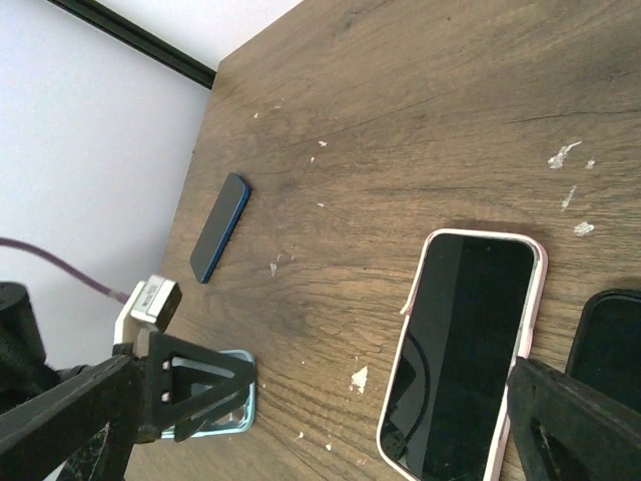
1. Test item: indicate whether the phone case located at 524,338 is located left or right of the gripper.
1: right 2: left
1
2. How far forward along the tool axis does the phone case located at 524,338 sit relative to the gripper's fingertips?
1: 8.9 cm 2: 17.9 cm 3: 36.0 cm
1
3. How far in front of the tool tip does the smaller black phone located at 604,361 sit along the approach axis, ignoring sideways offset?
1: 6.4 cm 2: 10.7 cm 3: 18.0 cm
1
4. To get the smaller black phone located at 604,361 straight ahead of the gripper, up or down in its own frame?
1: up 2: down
2
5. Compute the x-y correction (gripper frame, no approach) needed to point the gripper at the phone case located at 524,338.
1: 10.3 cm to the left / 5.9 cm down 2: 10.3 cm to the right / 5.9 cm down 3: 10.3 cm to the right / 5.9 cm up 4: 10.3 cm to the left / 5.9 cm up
2
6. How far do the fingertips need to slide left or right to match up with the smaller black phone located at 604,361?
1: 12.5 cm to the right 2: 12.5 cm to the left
1
